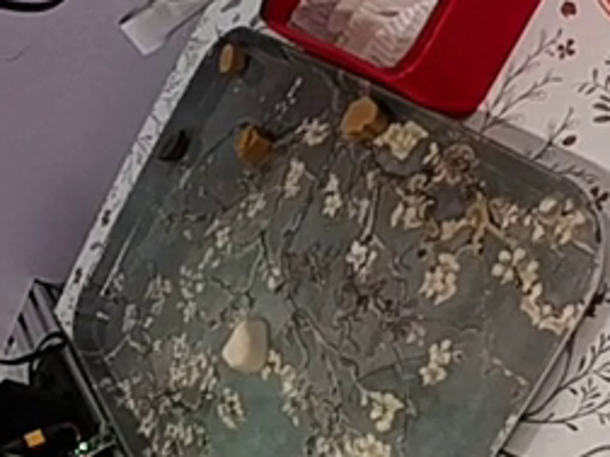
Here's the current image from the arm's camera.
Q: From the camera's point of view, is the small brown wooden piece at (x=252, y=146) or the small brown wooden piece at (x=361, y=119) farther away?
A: I think the small brown wooden piece at (x=252, y=146).
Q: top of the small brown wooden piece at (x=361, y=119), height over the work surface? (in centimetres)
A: It reaches 1.9 cm.
